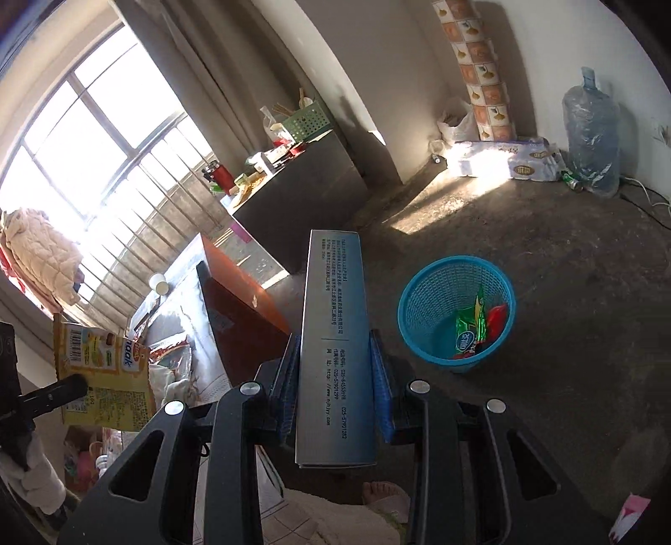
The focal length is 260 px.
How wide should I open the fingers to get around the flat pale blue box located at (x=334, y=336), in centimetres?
roughly 2.8 centimetres
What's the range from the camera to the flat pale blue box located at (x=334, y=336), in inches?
Depth: 4.1 inches.
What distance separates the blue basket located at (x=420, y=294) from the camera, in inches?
I'd estimate 23.0 inches.
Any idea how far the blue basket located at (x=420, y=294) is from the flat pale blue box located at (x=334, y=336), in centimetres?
Somewhere around 52.1 centimetres.
